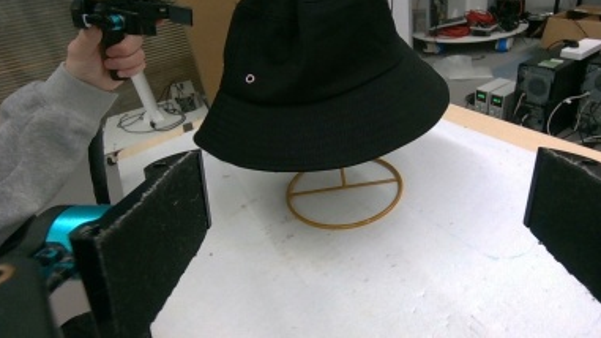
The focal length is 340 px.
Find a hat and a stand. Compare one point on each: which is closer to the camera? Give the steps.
Hat: at (330, 95), depth ≈ 33.4 cm
Stand: at (347, 185), depth ≈ 46.7 cm
Depths: 33.4 < 46.7
Answer: hat
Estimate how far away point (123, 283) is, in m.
0.061
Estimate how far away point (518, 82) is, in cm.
167.5
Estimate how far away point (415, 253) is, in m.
0.354
